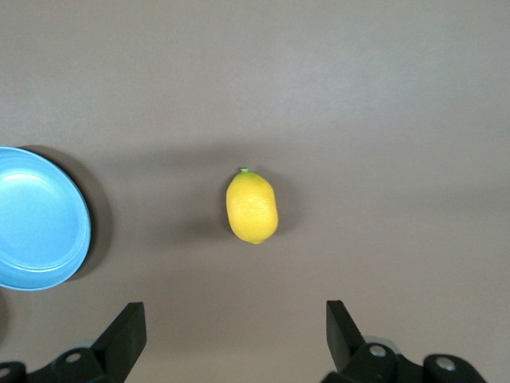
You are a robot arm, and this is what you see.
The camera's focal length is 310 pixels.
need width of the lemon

0.056 meters

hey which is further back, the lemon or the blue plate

the blue plate

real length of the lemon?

0.091 meters

